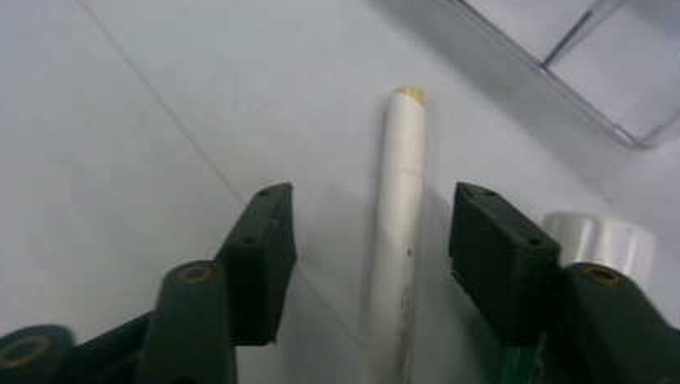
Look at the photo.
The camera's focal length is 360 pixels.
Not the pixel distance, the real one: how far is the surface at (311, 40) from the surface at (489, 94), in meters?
Around 0.066 metres, point to point.
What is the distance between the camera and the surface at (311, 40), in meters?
0.131 metres or so.
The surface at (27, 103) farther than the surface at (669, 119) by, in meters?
About 0.020 metres further away.
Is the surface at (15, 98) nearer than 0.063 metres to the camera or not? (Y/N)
N
